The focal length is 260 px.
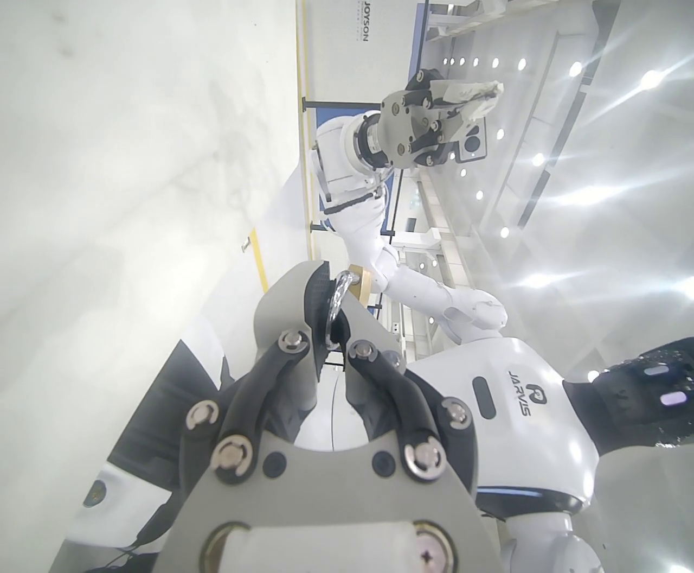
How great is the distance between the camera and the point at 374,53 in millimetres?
2318

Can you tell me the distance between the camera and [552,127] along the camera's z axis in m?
3.937

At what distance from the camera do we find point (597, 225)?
3.243 meters

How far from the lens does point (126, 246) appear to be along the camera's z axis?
0.194 meters

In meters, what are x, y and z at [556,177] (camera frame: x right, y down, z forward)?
(3.435, -1.708, 3.854)

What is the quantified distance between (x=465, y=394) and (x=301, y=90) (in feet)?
10.339

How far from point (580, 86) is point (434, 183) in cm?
386.1

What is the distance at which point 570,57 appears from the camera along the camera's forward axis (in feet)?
11.586

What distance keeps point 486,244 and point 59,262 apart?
616.3 centimetres

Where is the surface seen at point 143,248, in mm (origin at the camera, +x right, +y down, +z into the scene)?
(-161, -32, 211)

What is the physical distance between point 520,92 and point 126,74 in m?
6.528

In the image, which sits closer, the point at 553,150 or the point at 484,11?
the point at 553,150

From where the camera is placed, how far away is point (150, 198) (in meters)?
0.210

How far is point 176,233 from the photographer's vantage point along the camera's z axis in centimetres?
24.9

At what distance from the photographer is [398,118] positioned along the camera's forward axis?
26.4cm

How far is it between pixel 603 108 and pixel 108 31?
545.0cm

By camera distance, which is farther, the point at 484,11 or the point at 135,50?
the point at 484,11

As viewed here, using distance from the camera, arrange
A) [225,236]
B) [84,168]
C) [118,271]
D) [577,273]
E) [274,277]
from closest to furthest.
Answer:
[84,168], [118,271], [225,236], [274,277], [577,273]

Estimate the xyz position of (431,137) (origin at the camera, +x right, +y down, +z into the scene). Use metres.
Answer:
(0.091, -0.143, 0.244)

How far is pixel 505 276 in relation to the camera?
4745mm

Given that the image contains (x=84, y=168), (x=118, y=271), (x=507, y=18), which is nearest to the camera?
(x=84, y=168)

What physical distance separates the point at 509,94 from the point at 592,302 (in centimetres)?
416.9

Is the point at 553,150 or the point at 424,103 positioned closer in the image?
the point at 424,103
